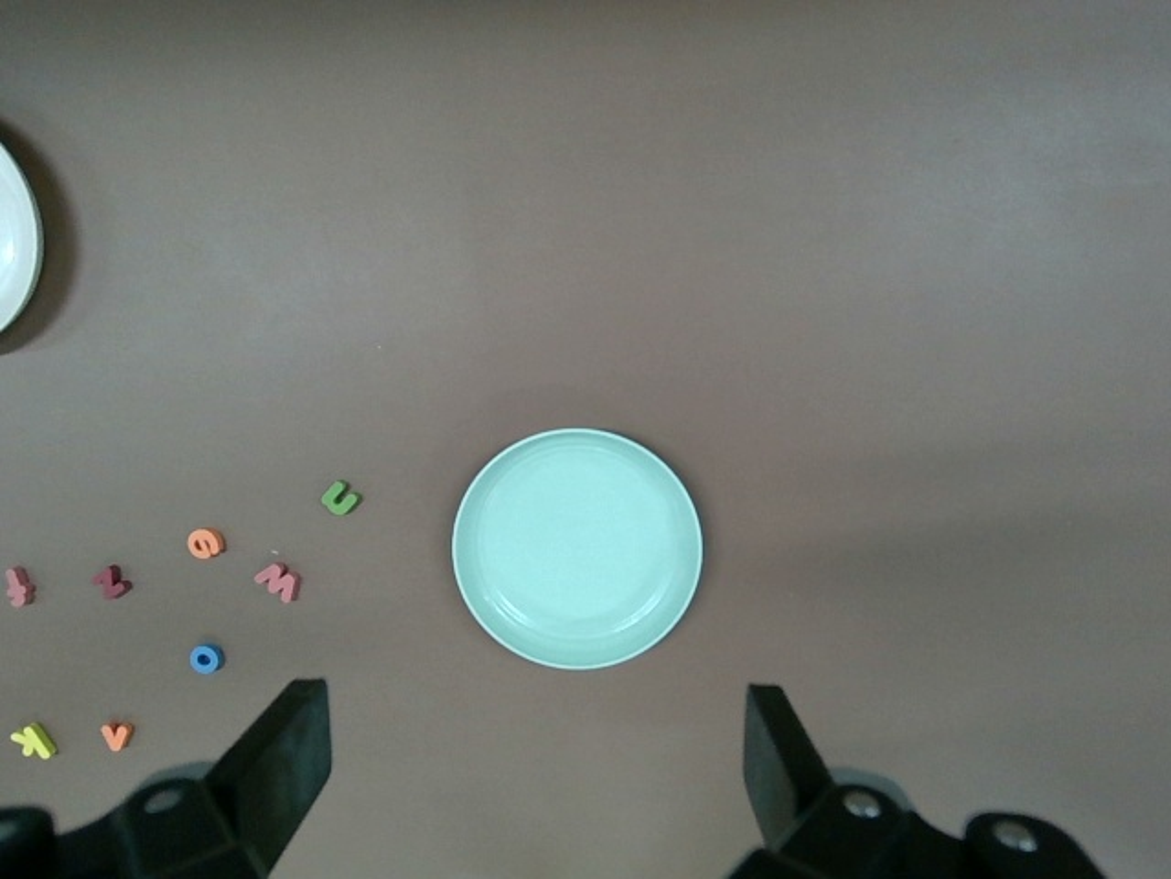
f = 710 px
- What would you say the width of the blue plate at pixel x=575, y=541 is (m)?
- 0.197 m
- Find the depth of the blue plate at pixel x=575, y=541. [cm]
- 58.1 cm
